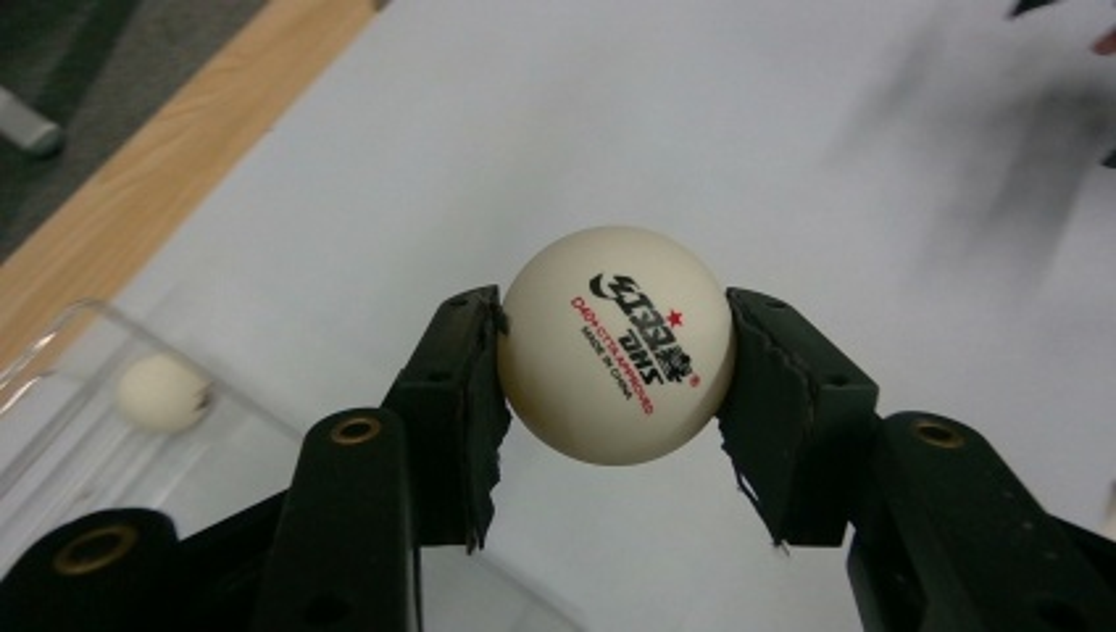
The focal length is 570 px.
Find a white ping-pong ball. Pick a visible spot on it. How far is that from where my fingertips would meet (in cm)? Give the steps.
Where the fingertips would meet: pixel (606, 354), depth ≈ 11.4 cm
White ping-pong ball: pixel (164, 398), depth ≈ 26.5 cm
Forward = object depth - fingertip depth = 26.5 - 11.4 = 15.1 cm
Right of the fingertips ≈ -19.3 cm
Down from the fingertips ≈ 3.1 cm
Distance = sqrt(forward^2 + right^2 + down^2) = sqrt(15.1^2 + (-19.3)^2 + 3.1^2) = 24.7 cm
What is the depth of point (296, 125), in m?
0.360
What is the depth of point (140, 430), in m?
0.295
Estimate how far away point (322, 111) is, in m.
0.363
